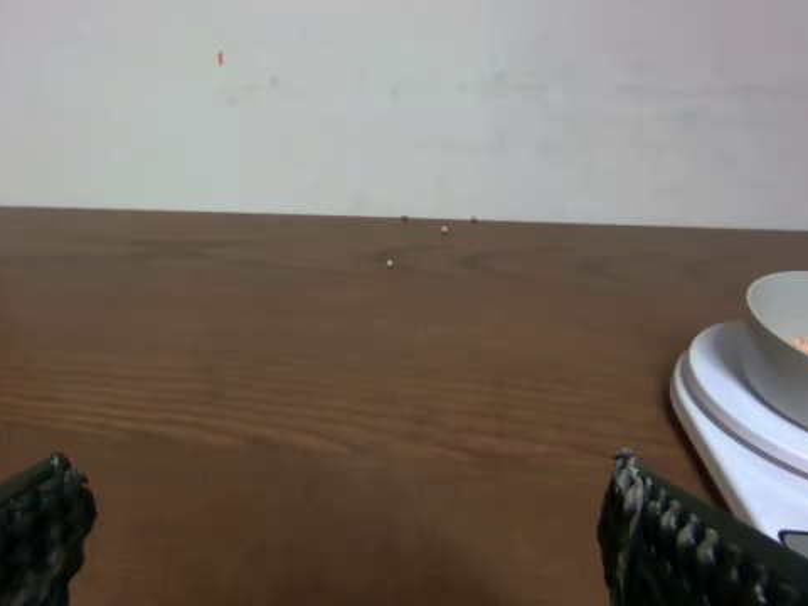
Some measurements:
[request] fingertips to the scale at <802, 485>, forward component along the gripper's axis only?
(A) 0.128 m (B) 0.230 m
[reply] A
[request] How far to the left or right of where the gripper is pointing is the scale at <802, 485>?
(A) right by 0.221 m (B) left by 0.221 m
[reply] A
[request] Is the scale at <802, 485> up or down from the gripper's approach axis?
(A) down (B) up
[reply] A
